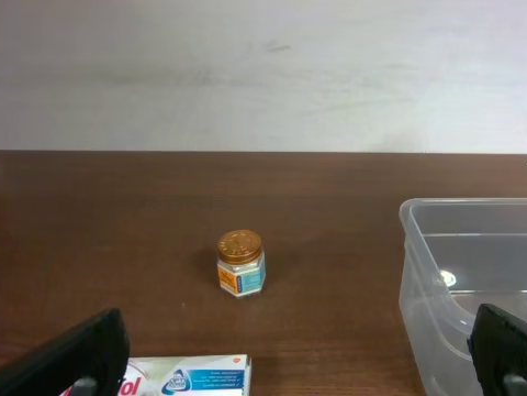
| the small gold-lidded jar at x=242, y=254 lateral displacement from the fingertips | 2.2 in to the left. |
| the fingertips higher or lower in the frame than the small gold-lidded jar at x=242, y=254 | Lower. |
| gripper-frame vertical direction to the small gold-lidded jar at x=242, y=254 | Down. |
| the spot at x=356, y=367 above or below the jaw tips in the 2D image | Below. |
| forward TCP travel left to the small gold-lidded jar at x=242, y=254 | 7.6 in. |
